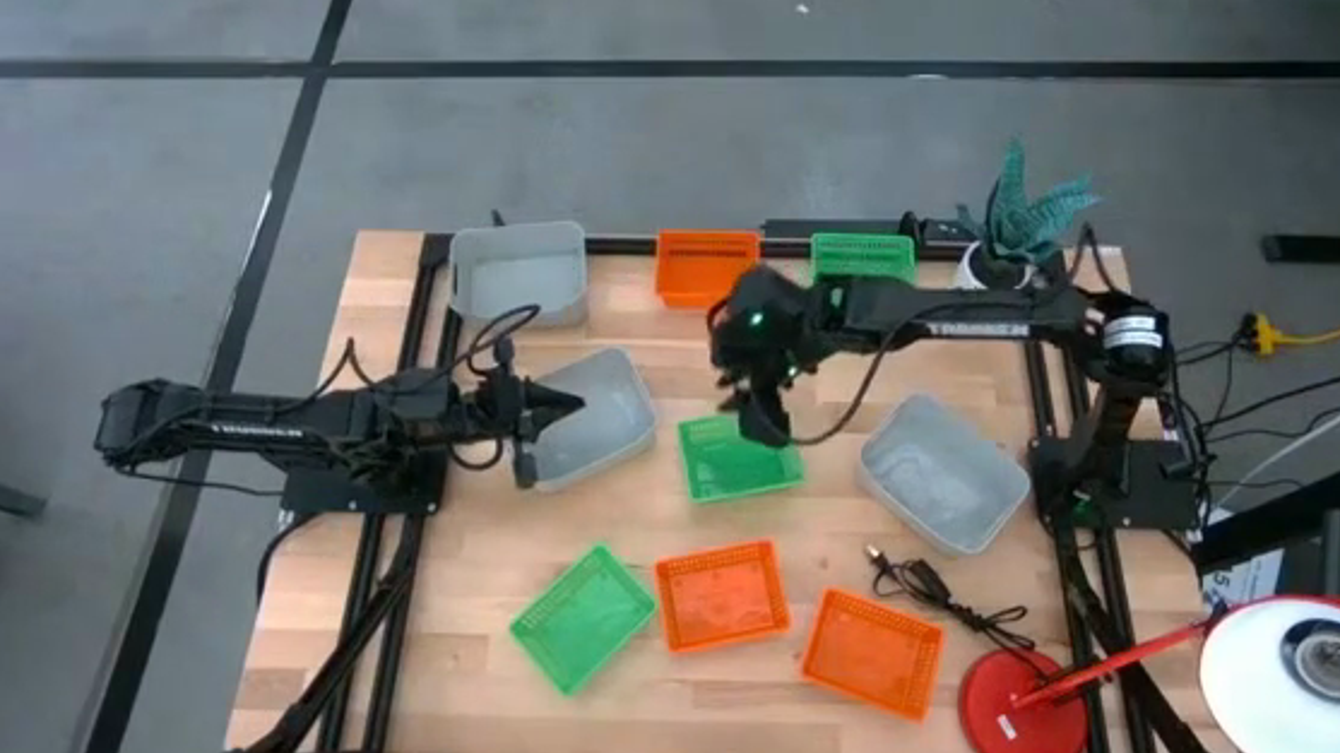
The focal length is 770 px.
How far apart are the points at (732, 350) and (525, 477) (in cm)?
28.0
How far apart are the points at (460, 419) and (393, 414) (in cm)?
7.4
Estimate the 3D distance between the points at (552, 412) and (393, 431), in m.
0.179
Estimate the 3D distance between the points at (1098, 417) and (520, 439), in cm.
65.0
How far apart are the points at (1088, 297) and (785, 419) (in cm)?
33.6
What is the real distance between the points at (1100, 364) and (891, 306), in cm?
19.3
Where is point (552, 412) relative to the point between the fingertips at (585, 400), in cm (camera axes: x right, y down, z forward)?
-3.5, 1.3, -3.1
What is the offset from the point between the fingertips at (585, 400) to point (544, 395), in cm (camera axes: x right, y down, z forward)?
-4.5, -0.7, -2.7
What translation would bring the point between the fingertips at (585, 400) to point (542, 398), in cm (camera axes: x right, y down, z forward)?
-4.7, -0.4, -3.1
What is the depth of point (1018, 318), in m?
0.694
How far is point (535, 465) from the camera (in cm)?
88.3
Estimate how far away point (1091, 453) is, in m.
0.892
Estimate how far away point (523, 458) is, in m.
0.882
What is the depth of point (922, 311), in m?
0.736
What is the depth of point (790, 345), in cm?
83.1
